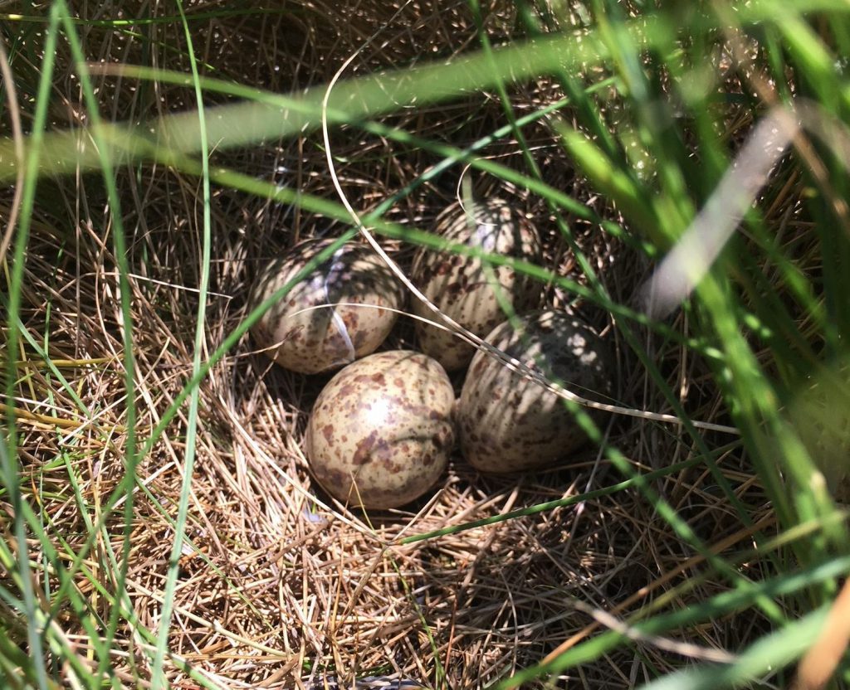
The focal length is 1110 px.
Determine the physical width of the egg shell seen at column 472, row 277. Answer in cm. Answer in JSON. -> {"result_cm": 4}
Quick one: depth of the egg shell seen at column 472, row 277? Answer in cm. Answer in JSON. -> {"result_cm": 30}
